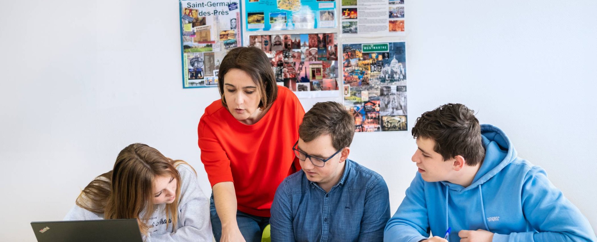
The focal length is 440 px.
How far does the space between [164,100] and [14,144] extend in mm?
967

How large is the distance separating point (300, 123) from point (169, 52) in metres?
1.20

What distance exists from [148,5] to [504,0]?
79.9 inches

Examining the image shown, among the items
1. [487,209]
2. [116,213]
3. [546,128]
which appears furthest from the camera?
[546,128]

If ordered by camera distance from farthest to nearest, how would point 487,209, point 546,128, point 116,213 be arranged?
point 546,128 > point 116,213 > point 487,209

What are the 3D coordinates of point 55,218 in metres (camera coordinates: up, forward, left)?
(-0.59, 2.65, 1.47)

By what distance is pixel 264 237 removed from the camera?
169 centimetres

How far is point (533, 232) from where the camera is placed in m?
1.25

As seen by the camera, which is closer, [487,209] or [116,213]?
[487,209]

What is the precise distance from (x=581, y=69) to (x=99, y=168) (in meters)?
2.86

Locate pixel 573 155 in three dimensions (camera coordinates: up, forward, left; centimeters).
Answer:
(-20, 248, -156)

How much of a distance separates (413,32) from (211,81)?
1199mm

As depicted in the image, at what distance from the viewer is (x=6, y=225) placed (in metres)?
2.66

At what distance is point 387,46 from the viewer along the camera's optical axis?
2.50 metres

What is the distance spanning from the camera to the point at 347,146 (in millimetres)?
1540

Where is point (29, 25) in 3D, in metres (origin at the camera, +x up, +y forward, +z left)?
(0.57, 2.60, 1.60)

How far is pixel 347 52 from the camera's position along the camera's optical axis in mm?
2514

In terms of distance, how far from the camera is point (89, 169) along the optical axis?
2.63m

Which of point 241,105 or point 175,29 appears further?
point 175,29

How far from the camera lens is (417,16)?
2486 mm

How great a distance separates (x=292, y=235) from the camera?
5.10 ft

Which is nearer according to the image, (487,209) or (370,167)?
(487,209)

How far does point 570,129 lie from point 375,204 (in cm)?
162
